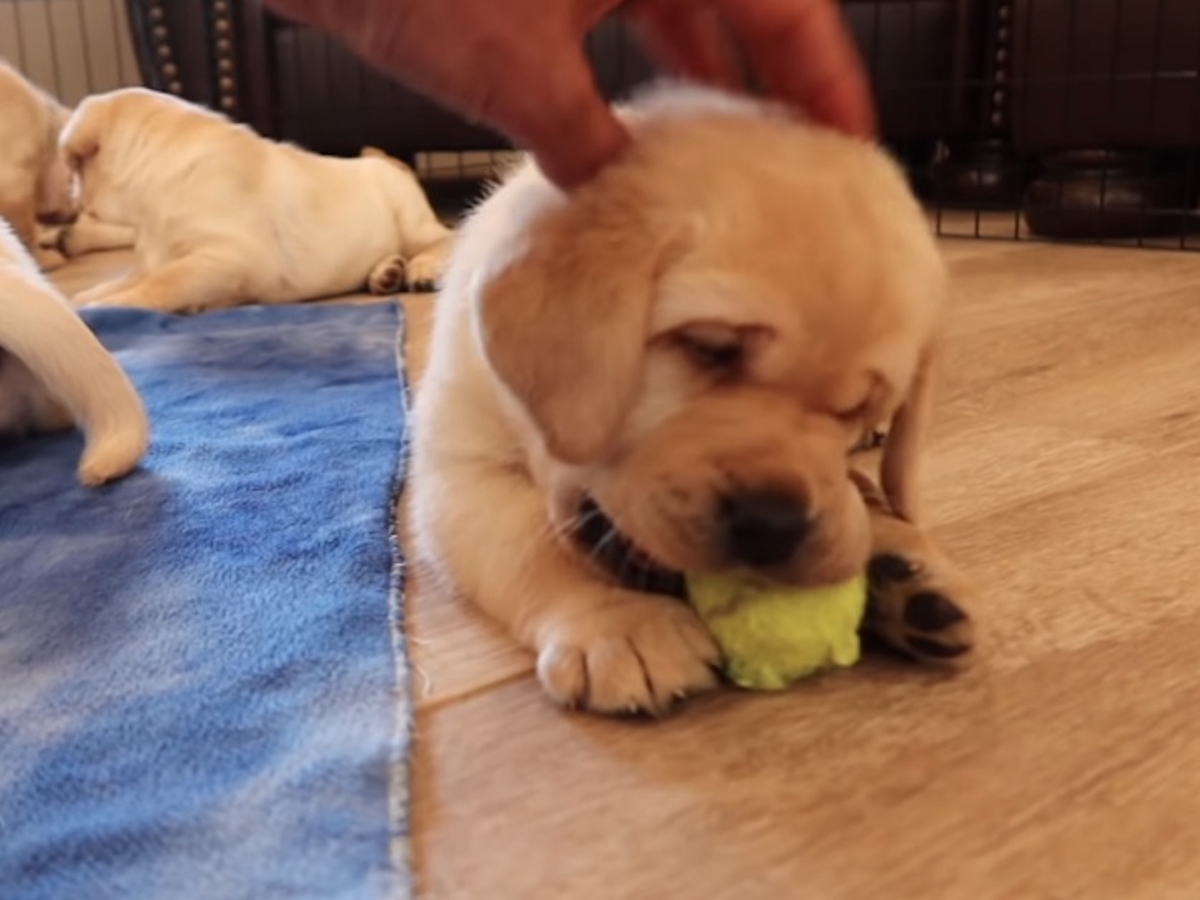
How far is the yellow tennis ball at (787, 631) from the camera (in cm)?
28.4
